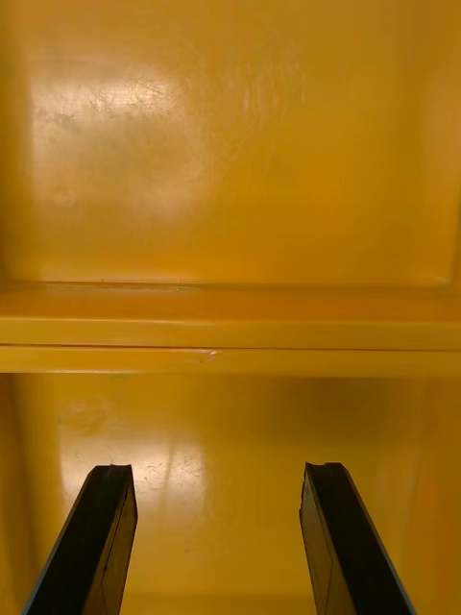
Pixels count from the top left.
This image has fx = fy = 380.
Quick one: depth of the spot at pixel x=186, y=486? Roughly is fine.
29 cm

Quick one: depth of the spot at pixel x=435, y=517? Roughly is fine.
27 cm

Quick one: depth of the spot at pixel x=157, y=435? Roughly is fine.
28 cm

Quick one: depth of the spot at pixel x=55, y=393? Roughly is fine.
27 cm

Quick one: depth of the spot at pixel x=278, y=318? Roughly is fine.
20 cm

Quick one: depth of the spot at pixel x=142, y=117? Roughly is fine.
23 cm

